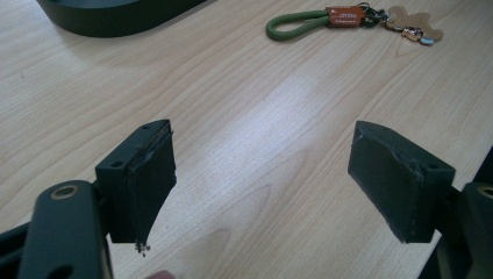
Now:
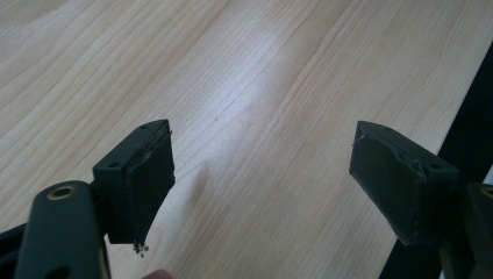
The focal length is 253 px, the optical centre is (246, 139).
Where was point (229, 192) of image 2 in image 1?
[284, 212]
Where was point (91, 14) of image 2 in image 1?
[192, 64]
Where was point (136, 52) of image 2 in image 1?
[223, 96]
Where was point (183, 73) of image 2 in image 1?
[256, 116]
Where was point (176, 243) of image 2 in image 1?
[239, 244]
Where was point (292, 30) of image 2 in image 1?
[341, 97]
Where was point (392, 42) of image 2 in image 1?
[419, 117]
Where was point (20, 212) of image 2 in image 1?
hidden
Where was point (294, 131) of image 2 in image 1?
[338, 173]
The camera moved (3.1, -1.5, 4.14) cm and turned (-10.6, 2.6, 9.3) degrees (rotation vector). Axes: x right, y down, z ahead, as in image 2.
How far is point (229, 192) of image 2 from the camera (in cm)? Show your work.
Match in image 1: (284, 212)
Lens distortion: small
With the camera's turn undone = (284, 212) rotated by (10.6, -2.6, -9.3) degrees = (278, 157)
Disparity in x = 278 - 229 = 49 px
Pixels from centre = 278 - 246 = 32 px
Depth = (focal length · move right - pixels from centre · move ahead) / disparity = (253 · 3.1 - 32 · 4.14) / 49 = (784.3 - 132.48) / 49 = 651.82 / 49 = 13.3 cm
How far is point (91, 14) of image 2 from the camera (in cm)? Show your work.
Match in image 1: (192, 64)
Lens distortion: small
With the camera's turn undone = (192, 64) rotated by (10.6, -2.6, -9.3) degrees = (159, 20)
Disparity in x = 159 - 91 = 68 px
Pixels from centre = 159 - 246 = -87 px
Depth = (focal length · move right - pixels from centre · move ahead) / disparity = (253 · 3.1 - (-87) · 4.14) / 68 = (784.3 - (-360.18)) / 68 = 1144.48 / 68 = 16.8 cm
